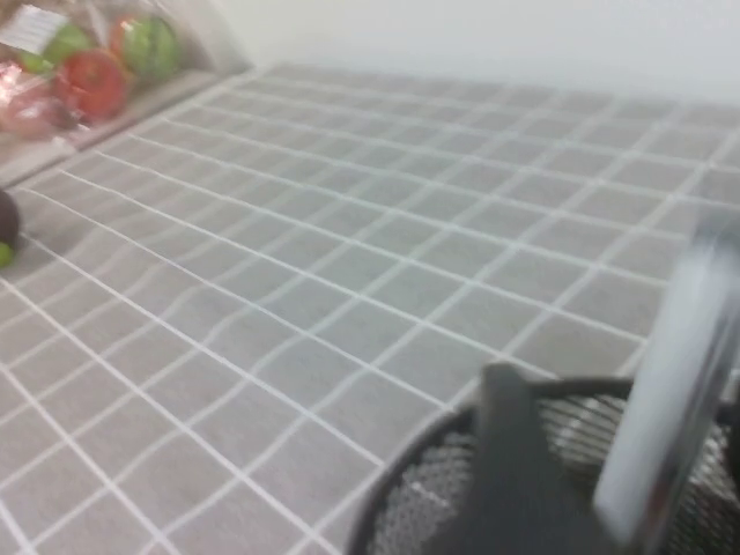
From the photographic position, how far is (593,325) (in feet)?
1.015

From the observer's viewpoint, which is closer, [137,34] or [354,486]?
[354,486]

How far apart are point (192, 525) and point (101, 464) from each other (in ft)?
0.220

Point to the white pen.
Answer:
[676,380]

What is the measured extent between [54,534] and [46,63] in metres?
0.619

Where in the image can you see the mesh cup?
(446, 497)

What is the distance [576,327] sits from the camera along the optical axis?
1.019 feet

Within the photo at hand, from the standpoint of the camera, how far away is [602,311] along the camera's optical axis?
315mm

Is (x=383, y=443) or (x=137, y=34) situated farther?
(x=137, y=34)

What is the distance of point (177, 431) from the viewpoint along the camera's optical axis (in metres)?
0.318

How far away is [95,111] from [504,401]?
2.489ft

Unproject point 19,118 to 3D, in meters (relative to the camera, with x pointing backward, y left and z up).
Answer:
(-0.743, 0.360, 0.176)

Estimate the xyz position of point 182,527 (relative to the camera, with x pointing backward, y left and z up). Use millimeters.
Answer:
(-271, 69, -94)

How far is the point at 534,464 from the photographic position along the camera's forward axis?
0.083m

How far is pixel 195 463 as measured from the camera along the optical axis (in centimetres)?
29.8

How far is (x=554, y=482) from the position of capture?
8.0cm

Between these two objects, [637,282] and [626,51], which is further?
[626,51]

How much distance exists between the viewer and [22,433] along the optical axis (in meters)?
0.346

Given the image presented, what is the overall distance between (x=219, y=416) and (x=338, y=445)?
0.065 metres
